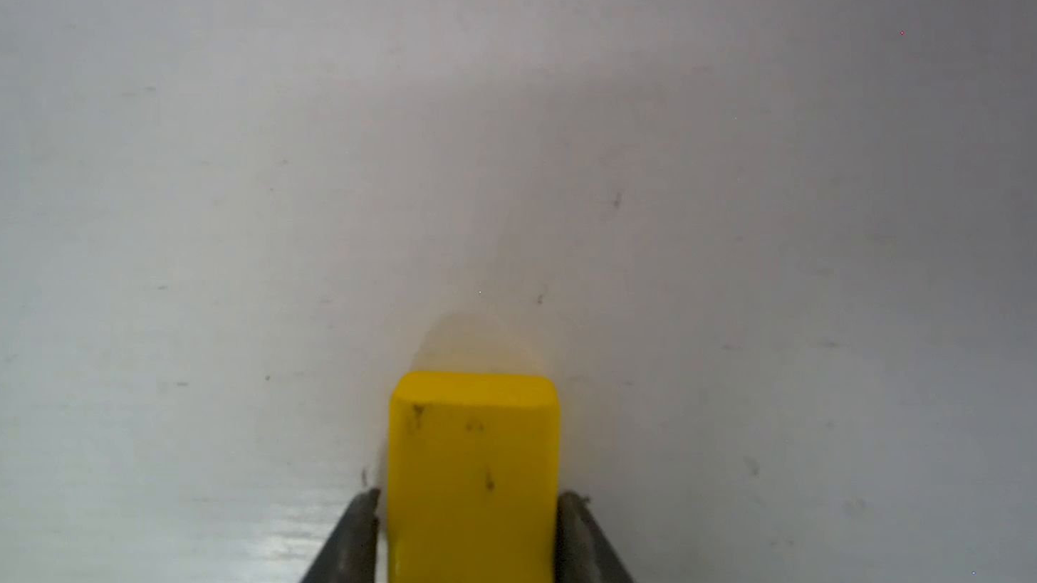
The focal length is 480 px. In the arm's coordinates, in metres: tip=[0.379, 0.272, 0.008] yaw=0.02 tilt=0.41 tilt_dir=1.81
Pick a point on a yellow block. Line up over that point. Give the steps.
Yellow block: at (473, 427)
Where the gripper would land: (477, 526)
Offset right in the image ≈ 0.000 m
Offset up in the image ≈ 0.025 m
Image right, in the arm's axes = (cos(yaw), sin(yaw)) = (cos(0.02), sin(0.02)) = (1.000, 0.020)
Image up, in the arm's axes = (-sin(yaw), cos(yaw)) = (-0.020, 1.000)
Move = offset right × image right + offset up × image up = 0.000 × (1.000, 0.020) + 0.025 × (-0.020, 1.000) = (-0.001, 0.025) m
Goal = tip + move = (0.379, 0.272) + (-0.001, 0.025) = (0.378, 0.297) m
Distance to move = √((-0.001)² + 0.025²) = 0.025 m
Already lined up (within 0.02 m)? 0.025 ≥ 0.02, so no
